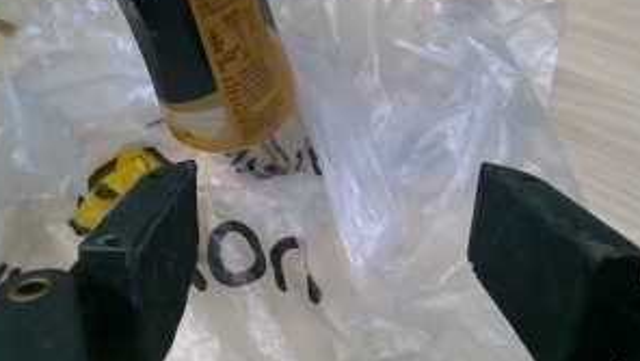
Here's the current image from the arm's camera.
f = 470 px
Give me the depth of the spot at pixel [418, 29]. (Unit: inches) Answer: Approx. 8.7 inches.
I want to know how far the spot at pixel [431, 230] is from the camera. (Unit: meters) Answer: Approx. 0.195 meters.
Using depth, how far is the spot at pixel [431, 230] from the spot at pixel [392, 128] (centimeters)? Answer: Approx. 5.1 centimeters.
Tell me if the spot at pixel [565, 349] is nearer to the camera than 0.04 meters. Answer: Nope.
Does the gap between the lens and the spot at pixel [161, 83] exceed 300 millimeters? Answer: Nope.
